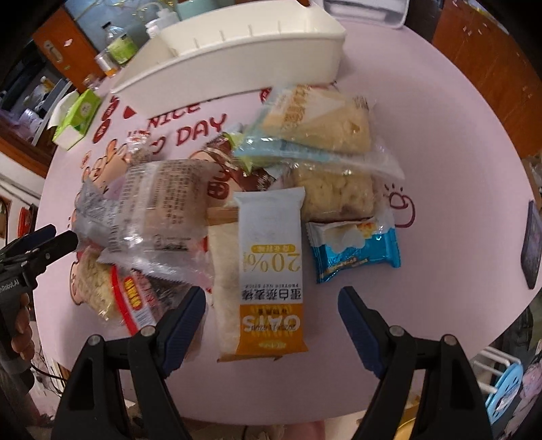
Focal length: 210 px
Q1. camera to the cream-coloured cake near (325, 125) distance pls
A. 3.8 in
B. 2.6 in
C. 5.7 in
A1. C.

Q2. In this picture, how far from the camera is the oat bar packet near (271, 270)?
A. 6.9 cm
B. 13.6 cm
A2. B.

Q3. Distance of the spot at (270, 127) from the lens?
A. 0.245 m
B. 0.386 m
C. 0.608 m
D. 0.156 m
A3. D.

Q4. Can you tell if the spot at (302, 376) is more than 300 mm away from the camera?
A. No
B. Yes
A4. A.

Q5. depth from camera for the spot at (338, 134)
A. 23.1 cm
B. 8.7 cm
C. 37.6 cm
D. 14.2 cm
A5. D.

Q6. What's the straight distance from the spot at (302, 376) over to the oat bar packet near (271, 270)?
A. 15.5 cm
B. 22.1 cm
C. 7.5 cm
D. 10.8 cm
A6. D.

